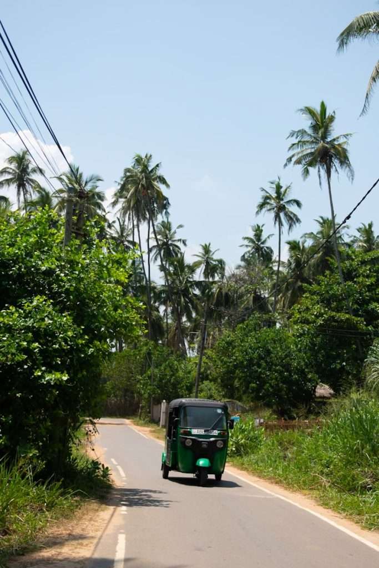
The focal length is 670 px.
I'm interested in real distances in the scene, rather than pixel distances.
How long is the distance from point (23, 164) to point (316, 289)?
99.1ft

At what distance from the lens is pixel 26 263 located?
13.2 m

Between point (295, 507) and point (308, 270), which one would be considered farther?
point (308, 270)

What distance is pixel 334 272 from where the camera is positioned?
1741 inches

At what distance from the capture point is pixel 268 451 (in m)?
23.3

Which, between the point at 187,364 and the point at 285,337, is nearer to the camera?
the point at 285,337

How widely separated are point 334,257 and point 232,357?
15151 mm

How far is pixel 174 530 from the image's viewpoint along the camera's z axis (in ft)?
33.9

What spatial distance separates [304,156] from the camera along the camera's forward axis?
4162 cm

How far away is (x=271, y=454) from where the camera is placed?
22578mm

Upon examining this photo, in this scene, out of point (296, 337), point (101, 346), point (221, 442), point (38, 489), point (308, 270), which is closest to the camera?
point (38, 489)

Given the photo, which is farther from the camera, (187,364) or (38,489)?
(187,364)

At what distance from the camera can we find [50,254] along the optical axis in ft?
45.1

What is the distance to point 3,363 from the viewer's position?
1172 centimetres

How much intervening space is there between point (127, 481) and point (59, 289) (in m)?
7.17

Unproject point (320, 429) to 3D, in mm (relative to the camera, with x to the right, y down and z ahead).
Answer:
(4135, 4582, 21016)

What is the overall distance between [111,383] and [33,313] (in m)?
57.0

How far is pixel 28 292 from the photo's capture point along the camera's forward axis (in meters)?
13.4

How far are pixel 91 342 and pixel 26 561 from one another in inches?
241

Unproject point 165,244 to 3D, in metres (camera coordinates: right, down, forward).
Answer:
(-2.41, -4.01, 67.31)

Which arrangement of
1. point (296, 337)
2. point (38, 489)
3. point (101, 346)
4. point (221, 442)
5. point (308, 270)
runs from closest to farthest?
point (38, 489)
point (101, 346)
point (221, 442)
point (296, 337)
point (308, 270)

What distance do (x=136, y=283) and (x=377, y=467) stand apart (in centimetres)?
5139

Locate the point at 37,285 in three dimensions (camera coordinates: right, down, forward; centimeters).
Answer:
(-309, 4, 1352)
